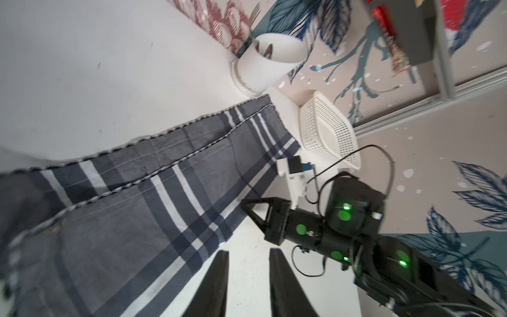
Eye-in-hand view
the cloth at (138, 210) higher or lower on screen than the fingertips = higher
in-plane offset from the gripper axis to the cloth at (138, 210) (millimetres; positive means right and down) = (-176, 109)
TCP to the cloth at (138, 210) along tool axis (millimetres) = 148
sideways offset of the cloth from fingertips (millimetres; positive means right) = -176
